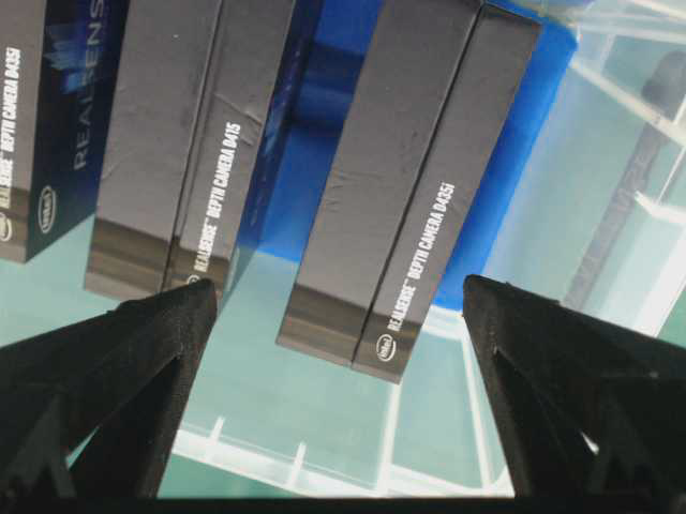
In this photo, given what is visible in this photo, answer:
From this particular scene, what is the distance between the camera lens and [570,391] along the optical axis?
10.4 cm

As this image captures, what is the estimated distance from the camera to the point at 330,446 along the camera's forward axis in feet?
0.857

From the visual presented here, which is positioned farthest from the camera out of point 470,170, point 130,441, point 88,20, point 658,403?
point 88,20

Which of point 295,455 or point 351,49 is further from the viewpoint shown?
point 351,49

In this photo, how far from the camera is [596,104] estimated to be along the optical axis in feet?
0.824

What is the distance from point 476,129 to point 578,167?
1.75 inches

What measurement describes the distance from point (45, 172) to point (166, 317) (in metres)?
0.178

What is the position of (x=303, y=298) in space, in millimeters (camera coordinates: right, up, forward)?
(-13, -13, 271)

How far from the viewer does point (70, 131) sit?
0.960 ft

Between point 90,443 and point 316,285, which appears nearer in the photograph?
point 90,443

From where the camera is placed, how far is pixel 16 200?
27.0 centimetres

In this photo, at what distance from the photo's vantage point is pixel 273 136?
0.944 ft

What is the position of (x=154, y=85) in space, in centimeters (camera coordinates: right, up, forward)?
(-6.6, 6.6, 25.2)

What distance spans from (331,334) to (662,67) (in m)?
0.148

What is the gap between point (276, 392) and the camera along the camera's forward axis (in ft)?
0.920

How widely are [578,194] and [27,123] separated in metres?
0.204

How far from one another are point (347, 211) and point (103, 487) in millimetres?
157

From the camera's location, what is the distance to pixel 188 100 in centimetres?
25.3

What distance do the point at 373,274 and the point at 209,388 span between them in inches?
3.09

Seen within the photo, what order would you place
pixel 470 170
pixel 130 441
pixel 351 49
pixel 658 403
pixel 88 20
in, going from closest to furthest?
1. pixel 658 403
2. pixel 130 441
3. pixel 470 170
4. pixel 88 20
5. pixel 351 49

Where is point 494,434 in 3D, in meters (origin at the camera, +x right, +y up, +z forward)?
(0.060, -0.065, 0.269)

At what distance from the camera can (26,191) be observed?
0.884 feet
